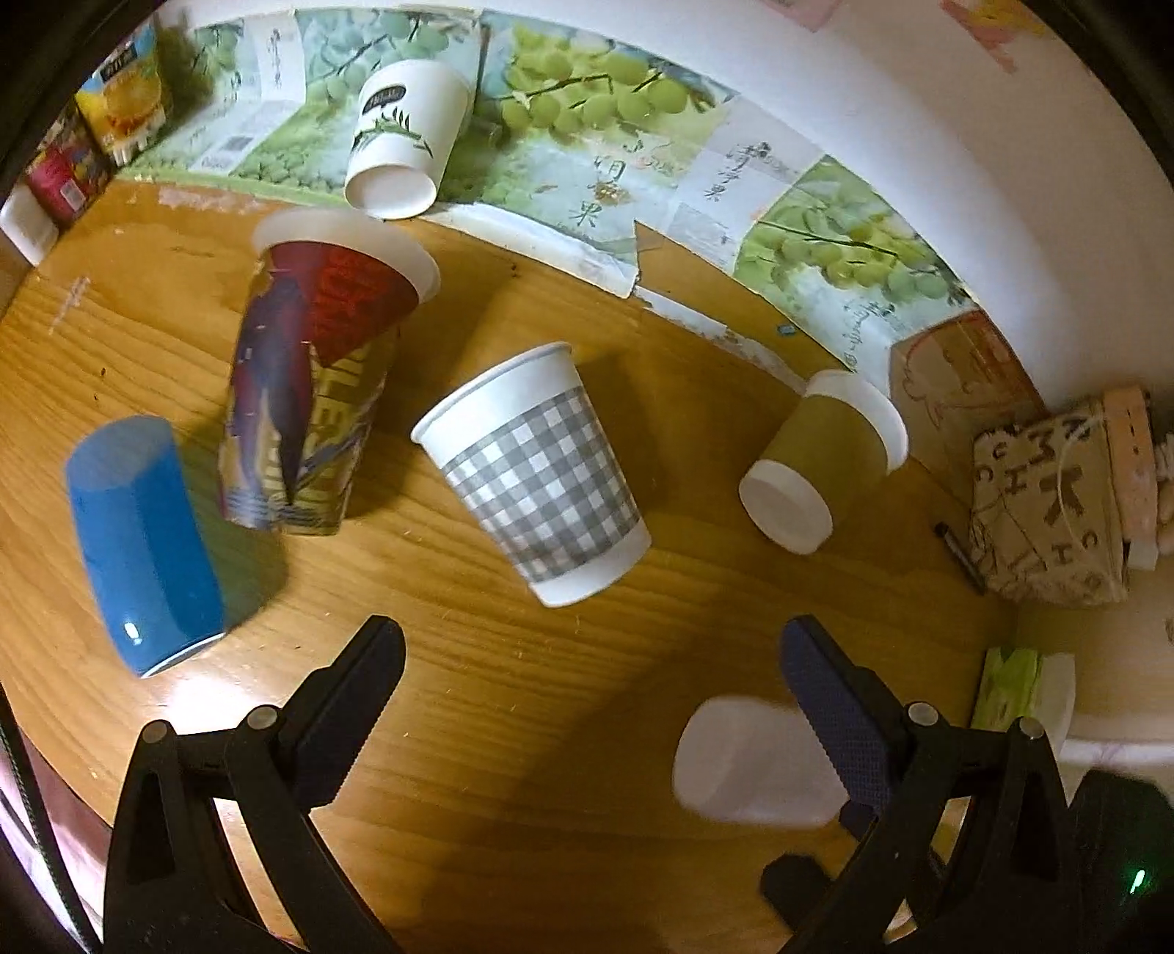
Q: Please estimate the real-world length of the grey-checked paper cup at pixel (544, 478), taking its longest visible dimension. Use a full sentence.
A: The estimated length of the grey-checked paper cup at pixel (544, 478) is 3.3 inches.
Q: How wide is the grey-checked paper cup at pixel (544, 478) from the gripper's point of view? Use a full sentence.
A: Measured across, the grey-checked paper cup at pixel (544, 478) comes to 2.2 inches.
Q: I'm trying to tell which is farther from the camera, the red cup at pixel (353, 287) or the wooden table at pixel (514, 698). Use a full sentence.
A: Between the red cup at pixel (353, 287) and the wooden table at pixel (514, 698), the more distant from the lens is the wooden table.
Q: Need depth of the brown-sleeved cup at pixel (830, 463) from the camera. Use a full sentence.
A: The z-distance from the camera to the brown-sleeved cup at pixel (830, 463) is 7.5 inches.
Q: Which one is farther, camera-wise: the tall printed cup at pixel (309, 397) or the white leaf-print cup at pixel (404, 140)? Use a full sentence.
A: Of the tall printed cup at pixel (309, 397) and the white leaf-print cup at pixel (404, 140), the more distant from the viewpoint is the white leaf-print cup.
